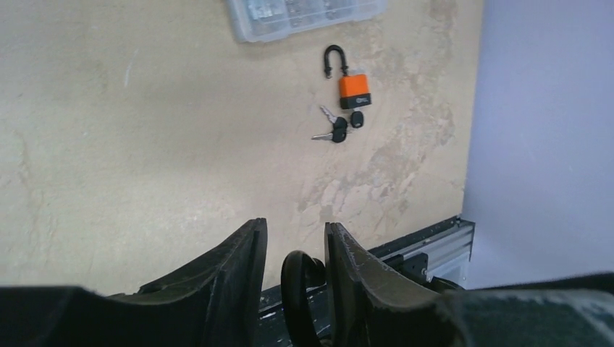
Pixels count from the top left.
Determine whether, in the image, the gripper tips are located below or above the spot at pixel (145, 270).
In the image, the gripper tips are above the spot at pixel (145, 270).
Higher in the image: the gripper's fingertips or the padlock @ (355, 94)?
In the image, the padlock @ (355, 94) appears higher than the gripper's fingertips.
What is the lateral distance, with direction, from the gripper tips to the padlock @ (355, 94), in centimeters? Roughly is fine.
7 centimeters right or so.
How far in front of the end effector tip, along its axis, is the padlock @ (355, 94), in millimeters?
Roughly 279 millimeters.
